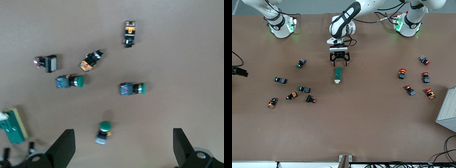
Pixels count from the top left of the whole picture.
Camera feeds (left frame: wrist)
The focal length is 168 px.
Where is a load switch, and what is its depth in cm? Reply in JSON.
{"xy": [13, 124], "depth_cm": 54.4}
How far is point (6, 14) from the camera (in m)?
0.479
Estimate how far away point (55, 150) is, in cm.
11.4
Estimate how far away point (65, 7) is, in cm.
47.9
